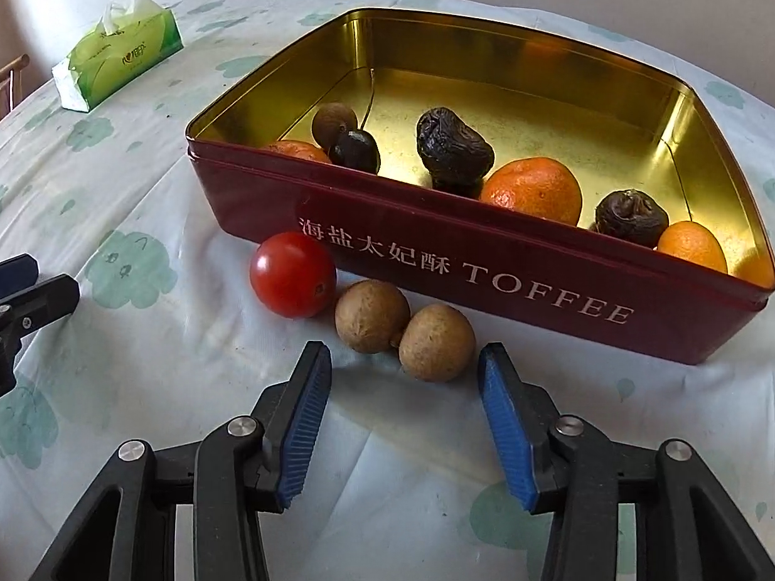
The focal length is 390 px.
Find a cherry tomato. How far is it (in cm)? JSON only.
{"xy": [291, 271], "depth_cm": 12.2}
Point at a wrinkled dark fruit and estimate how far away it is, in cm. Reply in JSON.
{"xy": [459, 157], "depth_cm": 16.3}
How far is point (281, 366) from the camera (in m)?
0.126
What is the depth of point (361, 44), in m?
0.248
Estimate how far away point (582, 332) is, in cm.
12.8
